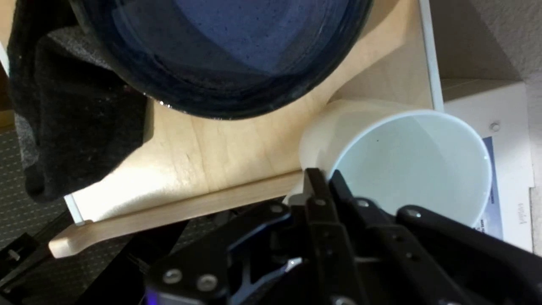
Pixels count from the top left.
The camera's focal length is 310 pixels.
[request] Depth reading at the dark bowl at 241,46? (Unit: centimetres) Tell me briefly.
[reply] About 24.3 centimeters.
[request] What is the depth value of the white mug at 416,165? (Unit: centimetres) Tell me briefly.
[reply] Depth: 21.3 centimeters.
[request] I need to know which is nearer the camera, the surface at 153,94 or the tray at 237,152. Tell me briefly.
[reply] That would be the surface at 153,94.
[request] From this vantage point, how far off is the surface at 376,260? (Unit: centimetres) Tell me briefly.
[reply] Roughly 9.7 centimeters from the viewpoint.
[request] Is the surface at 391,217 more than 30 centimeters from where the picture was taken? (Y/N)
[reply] N.
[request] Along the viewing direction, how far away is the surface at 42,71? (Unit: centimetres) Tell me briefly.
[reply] About 21.2 centimeters.
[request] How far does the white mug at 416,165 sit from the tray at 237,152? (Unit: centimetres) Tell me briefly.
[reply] My estimate is 14.9 centimeters.
